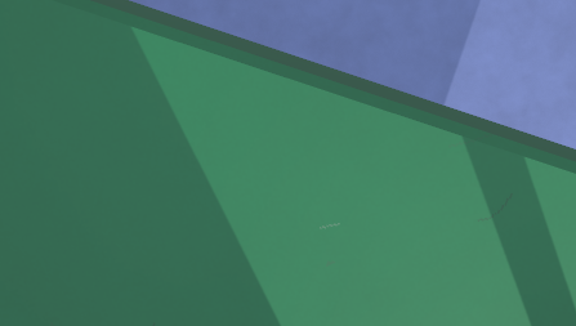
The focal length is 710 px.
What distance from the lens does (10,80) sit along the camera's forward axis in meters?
0.142

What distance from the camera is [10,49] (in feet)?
0.464

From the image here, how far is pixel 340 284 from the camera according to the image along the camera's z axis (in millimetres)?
140

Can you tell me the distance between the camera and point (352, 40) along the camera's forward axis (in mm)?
1025

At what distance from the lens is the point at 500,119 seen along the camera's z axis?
1012 mm

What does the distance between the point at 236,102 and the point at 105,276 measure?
4.4 centimetres

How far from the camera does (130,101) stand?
0.458 ft

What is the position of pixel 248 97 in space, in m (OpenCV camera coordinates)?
(-0.007, -0.012, 0.136)

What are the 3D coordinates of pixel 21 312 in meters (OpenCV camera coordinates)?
(-0.053, 0.030, 0.152)

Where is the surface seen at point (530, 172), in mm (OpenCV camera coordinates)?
(46, 2, 130)

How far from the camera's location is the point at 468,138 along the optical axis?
131 mm

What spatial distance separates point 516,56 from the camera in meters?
0.991

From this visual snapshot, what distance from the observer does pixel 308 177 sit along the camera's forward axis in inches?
5.40
